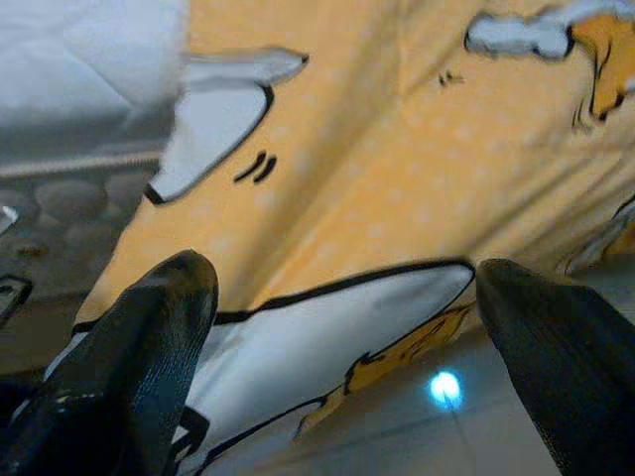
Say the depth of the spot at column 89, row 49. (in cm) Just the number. 36.9
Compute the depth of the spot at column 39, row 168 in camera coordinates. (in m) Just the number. 0.384
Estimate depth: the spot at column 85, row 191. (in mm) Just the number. 413
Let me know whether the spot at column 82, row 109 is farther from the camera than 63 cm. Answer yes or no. No
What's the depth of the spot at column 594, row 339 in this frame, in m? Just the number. 0.064
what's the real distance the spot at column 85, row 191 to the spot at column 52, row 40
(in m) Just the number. 0.142
